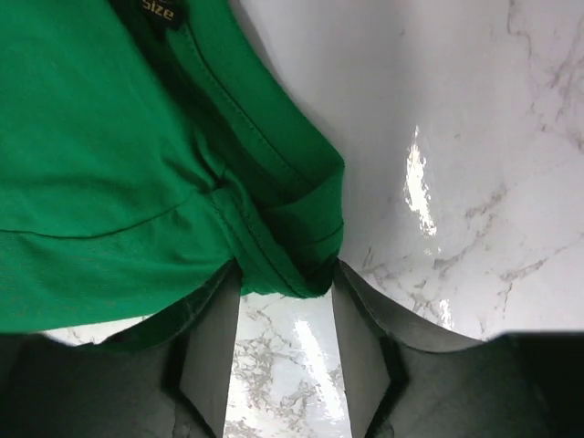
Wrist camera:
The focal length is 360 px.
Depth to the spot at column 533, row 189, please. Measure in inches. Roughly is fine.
Estimated at 5in.
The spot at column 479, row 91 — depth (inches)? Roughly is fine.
Close to 4in.
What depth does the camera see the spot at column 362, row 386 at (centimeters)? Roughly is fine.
Roughly 9cm from the viewpoint.
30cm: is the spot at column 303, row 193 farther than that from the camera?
No.
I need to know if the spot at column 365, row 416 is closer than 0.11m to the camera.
Yes.
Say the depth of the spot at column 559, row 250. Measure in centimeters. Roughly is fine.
Roughly 13cm from the viewpoint.
